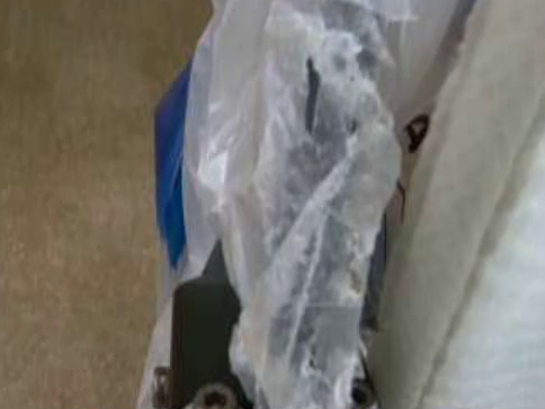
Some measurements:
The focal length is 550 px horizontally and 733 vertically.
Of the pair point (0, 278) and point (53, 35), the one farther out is point (53, 35).
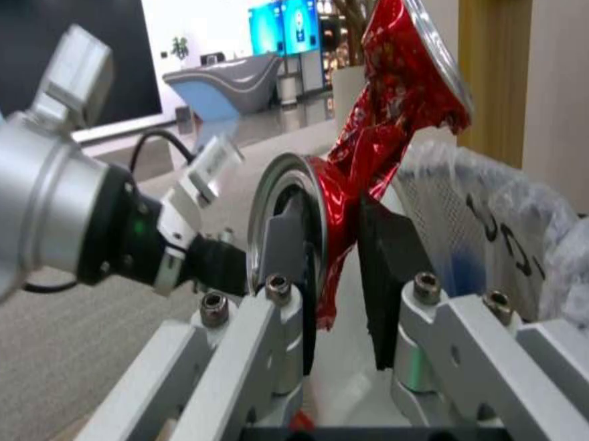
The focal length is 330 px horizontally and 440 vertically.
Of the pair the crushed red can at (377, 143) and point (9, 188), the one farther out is point (9, 188).
